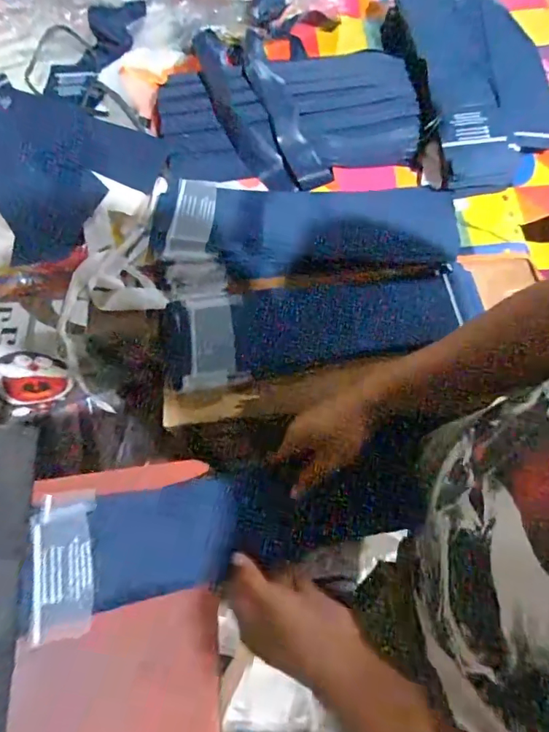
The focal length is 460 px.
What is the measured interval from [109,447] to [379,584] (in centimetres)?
80.8

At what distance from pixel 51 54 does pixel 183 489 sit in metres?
0.877

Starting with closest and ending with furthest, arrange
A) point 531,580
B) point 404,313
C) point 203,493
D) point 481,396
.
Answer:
point 531,580
point 481,396
point 203,493
point 404,313

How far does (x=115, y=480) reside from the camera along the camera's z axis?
572 millimetres

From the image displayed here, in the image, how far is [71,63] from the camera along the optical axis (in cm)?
82.8

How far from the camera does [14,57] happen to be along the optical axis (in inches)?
35.67

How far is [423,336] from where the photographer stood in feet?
2.300

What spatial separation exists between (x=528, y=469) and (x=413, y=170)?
60.4cm

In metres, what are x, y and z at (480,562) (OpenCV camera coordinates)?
(0.141, 0.128, 0.335)

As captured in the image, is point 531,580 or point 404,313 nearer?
point 531,580

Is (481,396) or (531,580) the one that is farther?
(481,396)

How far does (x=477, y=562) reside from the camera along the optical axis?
1.112 ft

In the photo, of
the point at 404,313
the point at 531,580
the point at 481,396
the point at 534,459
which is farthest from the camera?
the point at 404,313

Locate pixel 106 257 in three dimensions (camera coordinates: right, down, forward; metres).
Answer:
(-0.273, -0.184, 0.740)

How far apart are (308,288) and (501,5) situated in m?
0.748

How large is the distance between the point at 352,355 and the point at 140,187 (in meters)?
0.477

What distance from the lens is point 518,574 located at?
11.77 inches

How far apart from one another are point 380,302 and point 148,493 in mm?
421

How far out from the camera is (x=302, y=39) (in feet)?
2.798

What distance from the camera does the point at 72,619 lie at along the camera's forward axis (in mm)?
552

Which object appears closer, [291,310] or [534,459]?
[534,459]

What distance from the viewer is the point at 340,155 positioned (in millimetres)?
749

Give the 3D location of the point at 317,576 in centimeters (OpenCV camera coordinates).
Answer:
(4.6, 20.4, 51.2)
